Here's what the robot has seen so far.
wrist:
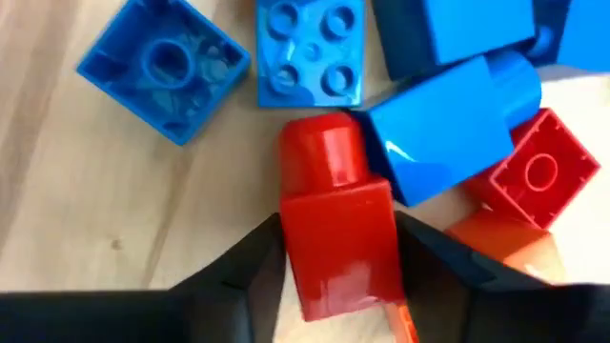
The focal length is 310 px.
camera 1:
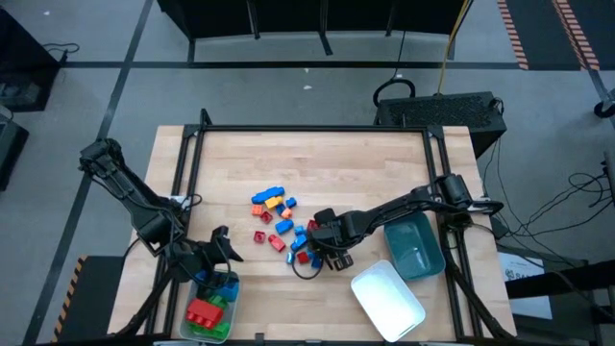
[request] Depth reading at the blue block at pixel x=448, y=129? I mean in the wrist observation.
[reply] Around 0.092 metres
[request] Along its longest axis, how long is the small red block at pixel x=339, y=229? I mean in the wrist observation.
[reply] Around 0.057 metres
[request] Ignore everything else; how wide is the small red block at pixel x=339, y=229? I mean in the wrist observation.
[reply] Around 0.031 metres
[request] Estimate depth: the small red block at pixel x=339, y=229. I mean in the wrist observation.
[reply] Around 0.085 metres
